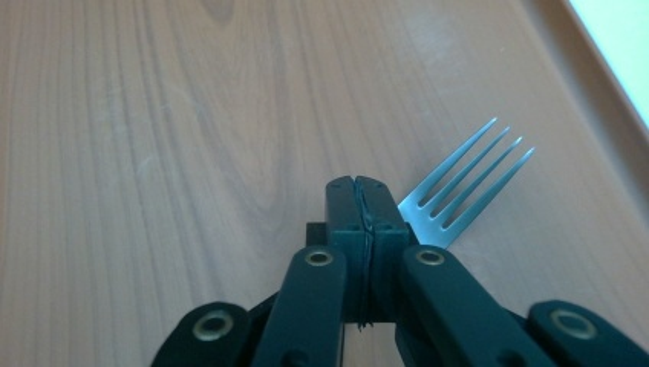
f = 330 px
Tell me the distance from the camera to the silver fork at (432, 224). No need to be exact. Tell me briefly. Maybe 13cm.
Quick one: depth of pixel (63, 63)? No need to be exact. Tell me briefly. 15cm from the camera.
Pixel (432, 129) is how far from the camera? No need to be exact. Tell me briefly. 14cm or so.
